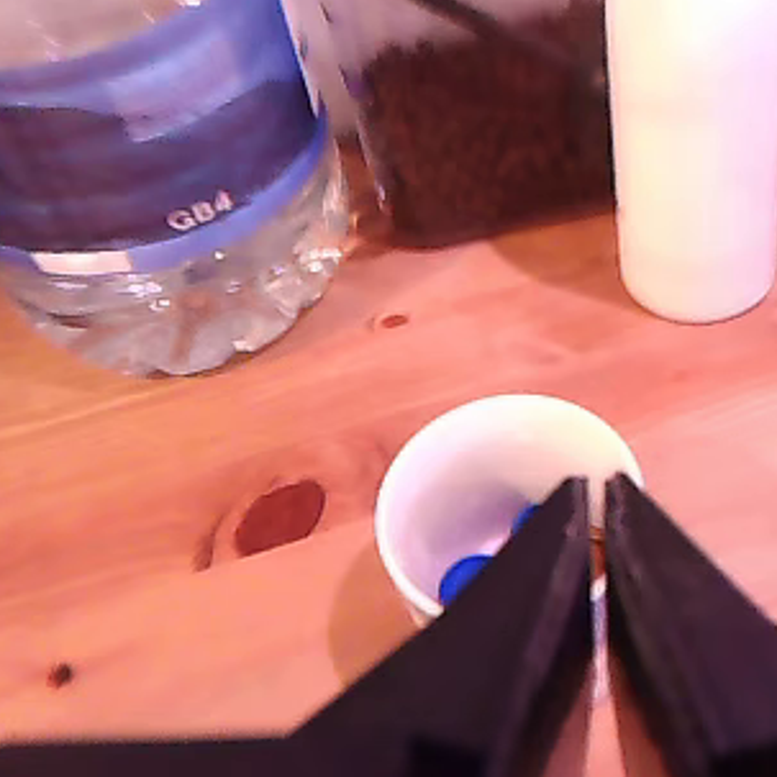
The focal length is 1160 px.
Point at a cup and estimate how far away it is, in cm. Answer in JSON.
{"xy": [491, 457], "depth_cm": 40.5}
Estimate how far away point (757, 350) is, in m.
0.498
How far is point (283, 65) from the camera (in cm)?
46.2
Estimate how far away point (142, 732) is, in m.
0.406
